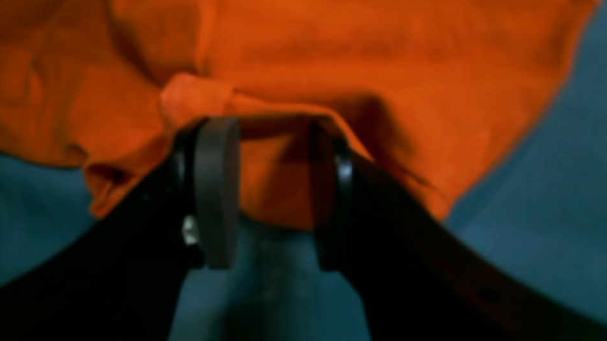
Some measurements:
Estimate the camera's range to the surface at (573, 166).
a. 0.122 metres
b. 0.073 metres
a
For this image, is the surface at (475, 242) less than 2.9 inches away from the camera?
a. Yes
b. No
b
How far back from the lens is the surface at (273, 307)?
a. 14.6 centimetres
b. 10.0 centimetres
a
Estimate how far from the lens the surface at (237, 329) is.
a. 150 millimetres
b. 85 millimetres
a
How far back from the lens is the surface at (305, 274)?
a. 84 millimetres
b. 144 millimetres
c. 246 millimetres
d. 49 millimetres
b
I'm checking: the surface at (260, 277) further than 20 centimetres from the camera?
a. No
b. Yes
a
